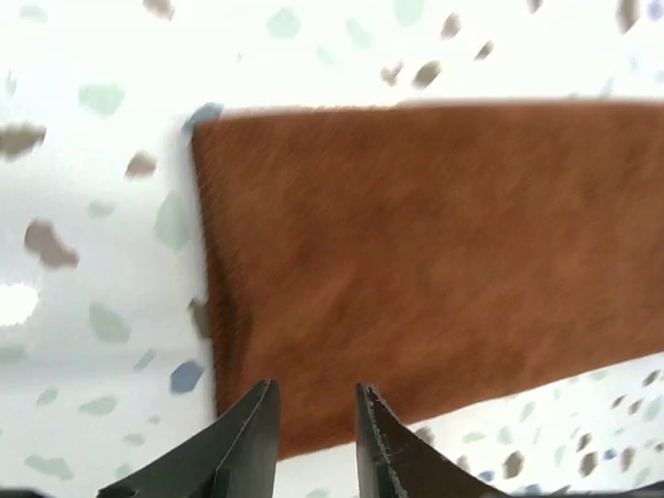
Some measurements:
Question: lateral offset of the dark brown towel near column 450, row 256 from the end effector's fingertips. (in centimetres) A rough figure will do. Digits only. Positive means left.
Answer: -6

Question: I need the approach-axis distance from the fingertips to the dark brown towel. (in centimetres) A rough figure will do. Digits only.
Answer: 10

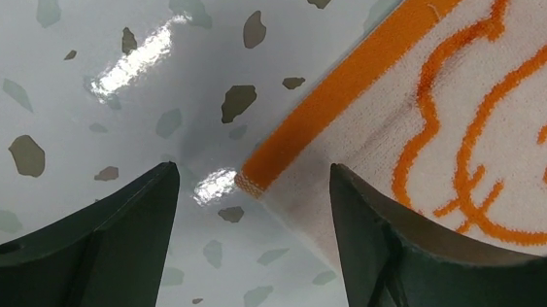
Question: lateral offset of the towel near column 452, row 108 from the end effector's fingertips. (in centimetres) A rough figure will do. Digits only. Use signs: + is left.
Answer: -8

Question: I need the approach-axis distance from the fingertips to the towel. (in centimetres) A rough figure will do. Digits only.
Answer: 2

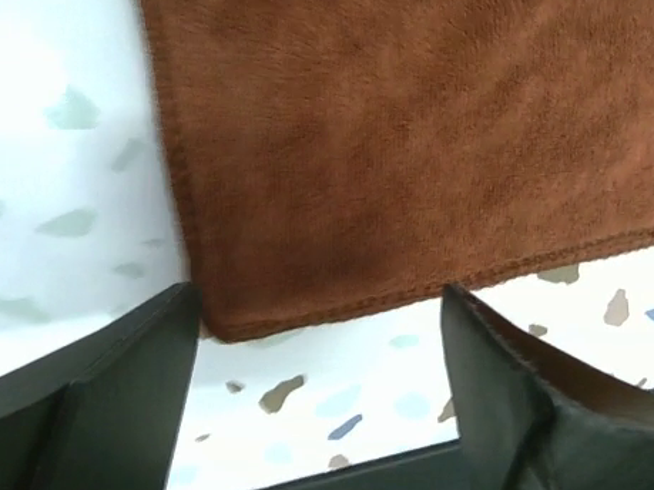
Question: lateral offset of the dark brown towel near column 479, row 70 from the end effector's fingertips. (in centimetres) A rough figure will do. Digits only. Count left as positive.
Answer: -4

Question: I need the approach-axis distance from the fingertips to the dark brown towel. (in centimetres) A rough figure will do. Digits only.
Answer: 4

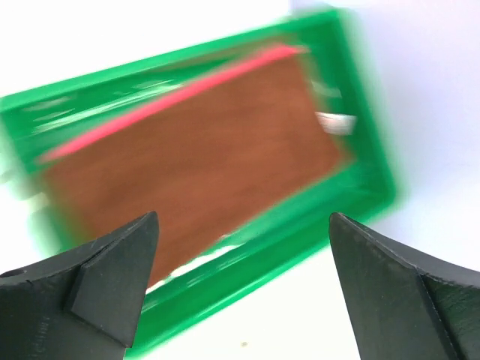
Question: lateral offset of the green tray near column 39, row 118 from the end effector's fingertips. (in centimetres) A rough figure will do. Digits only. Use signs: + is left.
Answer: +18

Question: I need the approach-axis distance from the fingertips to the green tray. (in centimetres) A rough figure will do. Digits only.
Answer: 13

